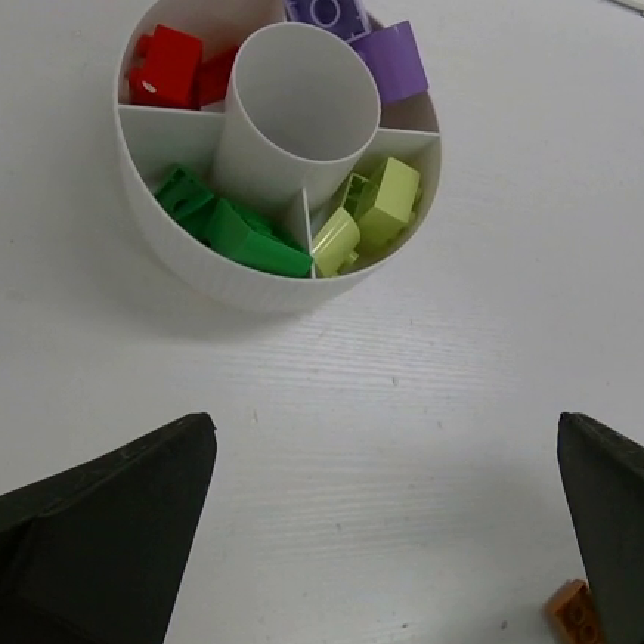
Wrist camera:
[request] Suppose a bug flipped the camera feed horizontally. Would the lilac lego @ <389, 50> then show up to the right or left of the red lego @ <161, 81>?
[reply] left
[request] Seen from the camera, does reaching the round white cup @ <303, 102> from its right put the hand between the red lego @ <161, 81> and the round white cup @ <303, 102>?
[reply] no
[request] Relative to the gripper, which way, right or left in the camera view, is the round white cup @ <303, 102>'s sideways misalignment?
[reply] left
